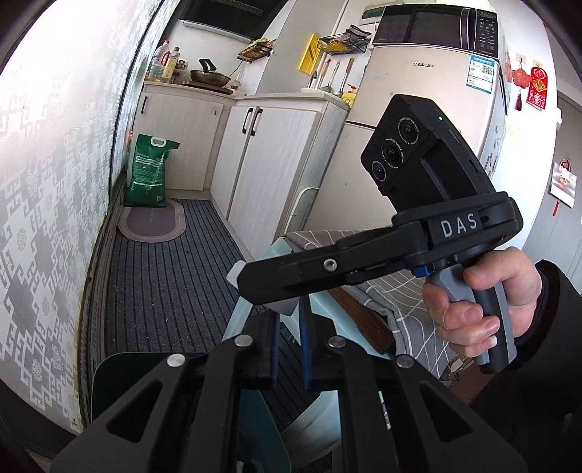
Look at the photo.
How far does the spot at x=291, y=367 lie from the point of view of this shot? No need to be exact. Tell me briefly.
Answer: Roughly 59 centimetres.
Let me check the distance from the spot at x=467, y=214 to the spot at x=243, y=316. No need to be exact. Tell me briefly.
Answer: I get 34 centimetres.
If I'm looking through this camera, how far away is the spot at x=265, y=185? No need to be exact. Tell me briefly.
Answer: 82 centimetres or so.
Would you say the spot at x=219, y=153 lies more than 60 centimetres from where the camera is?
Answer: Yes.
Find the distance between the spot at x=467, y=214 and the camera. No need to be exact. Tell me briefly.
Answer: 6 centimetres.
